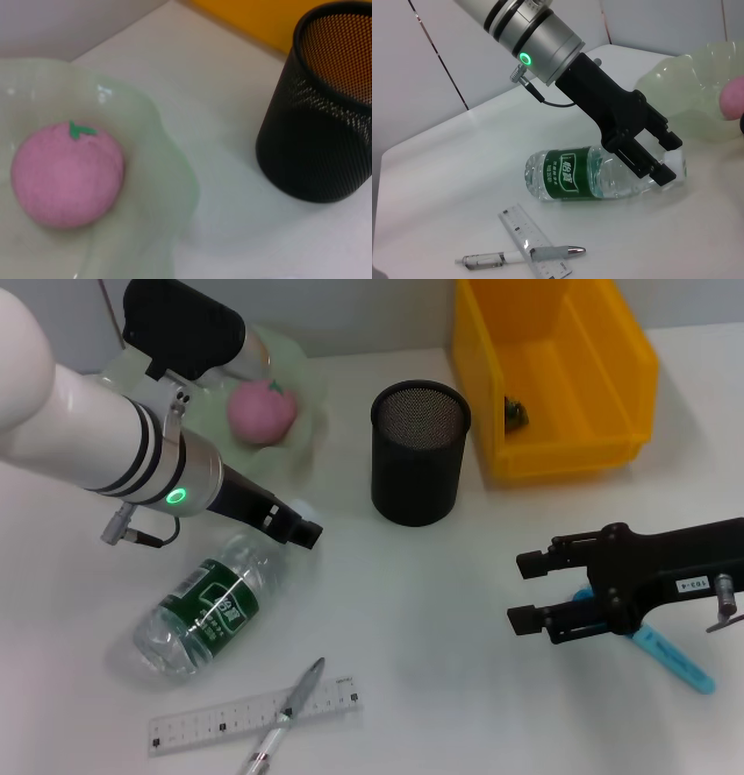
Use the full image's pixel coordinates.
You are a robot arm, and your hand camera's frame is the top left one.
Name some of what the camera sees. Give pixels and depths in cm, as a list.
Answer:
- peach (67,173): 19.1 cm
- fruit plate (105,93): 23.7 cm

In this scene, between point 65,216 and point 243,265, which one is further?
point 243,265

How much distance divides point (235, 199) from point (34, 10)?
0.647ft

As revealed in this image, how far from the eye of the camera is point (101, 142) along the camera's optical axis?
0.211 meters

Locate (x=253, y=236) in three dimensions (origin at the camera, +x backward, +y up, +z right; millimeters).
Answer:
(-232, -62, 46)

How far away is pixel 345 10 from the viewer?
20.7cm

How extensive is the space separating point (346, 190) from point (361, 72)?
3.09 inches

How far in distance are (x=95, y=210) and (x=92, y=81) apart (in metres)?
0.088

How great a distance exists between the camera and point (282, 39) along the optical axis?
0.313m

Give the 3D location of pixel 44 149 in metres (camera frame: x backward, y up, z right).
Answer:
(-0.195, -0.004, -0.075)

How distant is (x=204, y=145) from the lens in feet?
0.886

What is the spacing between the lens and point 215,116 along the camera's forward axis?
0.286m

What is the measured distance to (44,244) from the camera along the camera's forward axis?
0.224m

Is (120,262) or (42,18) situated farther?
(42,18)

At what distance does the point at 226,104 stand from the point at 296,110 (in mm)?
101

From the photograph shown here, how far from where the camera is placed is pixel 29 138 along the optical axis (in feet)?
0.672

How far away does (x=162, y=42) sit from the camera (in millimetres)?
332

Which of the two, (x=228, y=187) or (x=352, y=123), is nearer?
(x=352, y=123)
